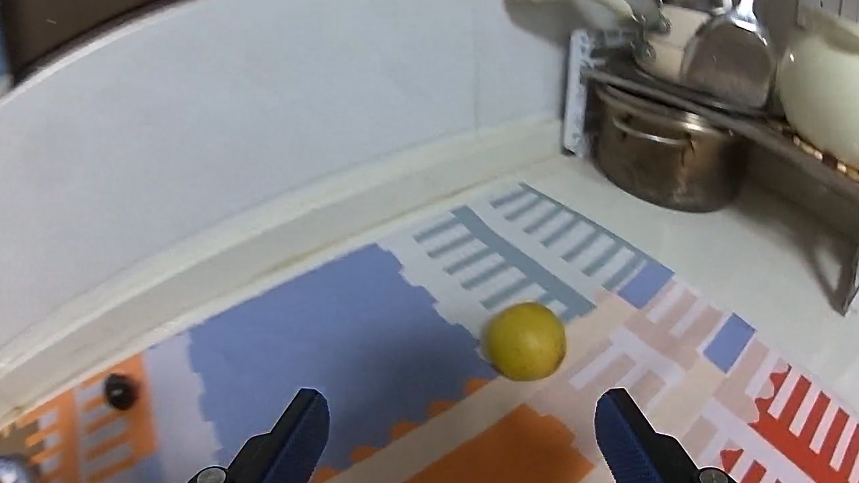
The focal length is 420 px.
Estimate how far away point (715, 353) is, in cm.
26.2
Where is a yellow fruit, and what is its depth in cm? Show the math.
Position in the image: (524, 345)
Opposite edges: (484, 349), (564, 335)
Size in pixels = sqrt((564 - 484)**2 + (349 - 335)**2) = 81 px
Actual size ~ 4.9 cm
Depth = focal length * actual size / size in pixels = 420 * 4.9 / 81 = 25.4 cm
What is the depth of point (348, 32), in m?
0.29
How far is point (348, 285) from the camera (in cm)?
33.1
